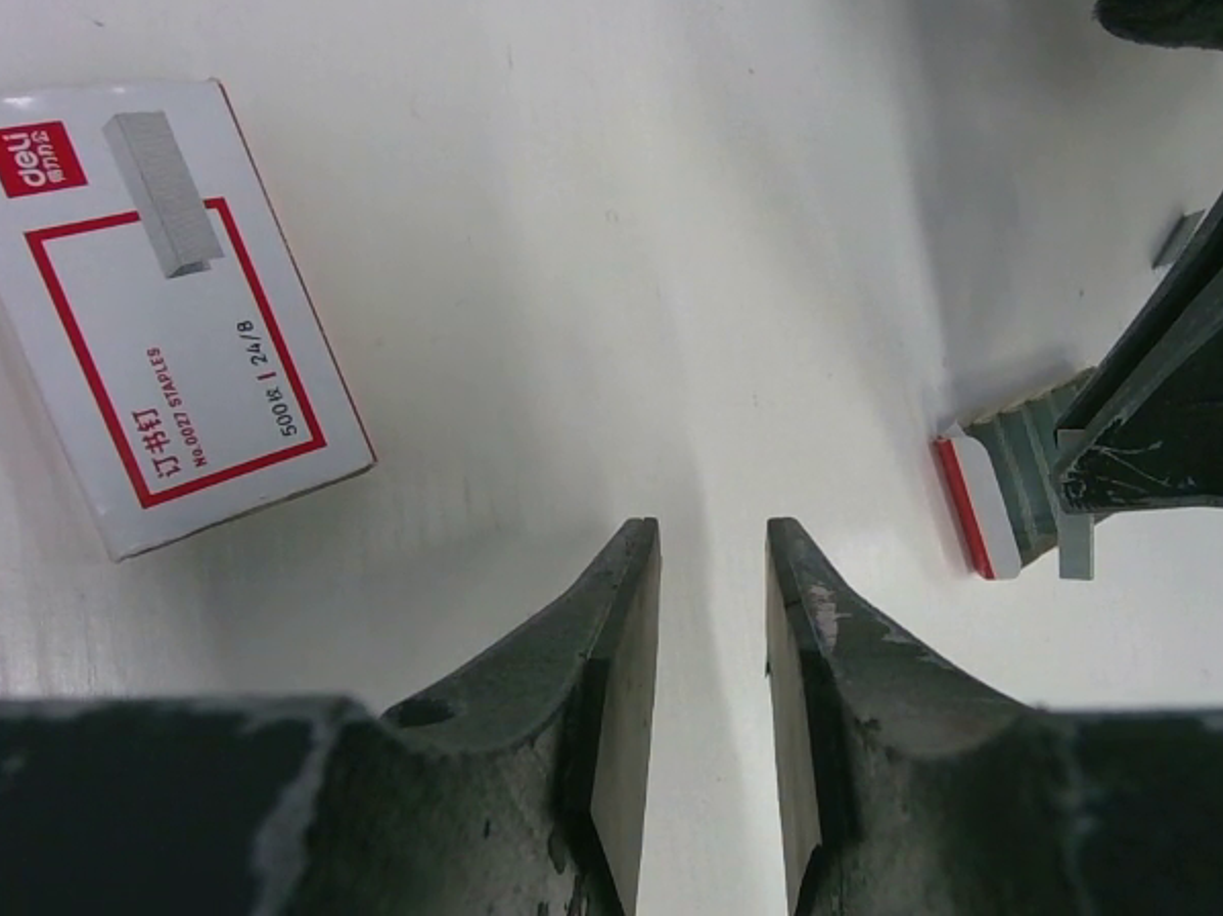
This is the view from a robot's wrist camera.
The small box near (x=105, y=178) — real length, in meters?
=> 0.068 m end to end.
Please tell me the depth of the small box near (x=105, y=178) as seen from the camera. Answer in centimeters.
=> I'd say 13.1 cm.
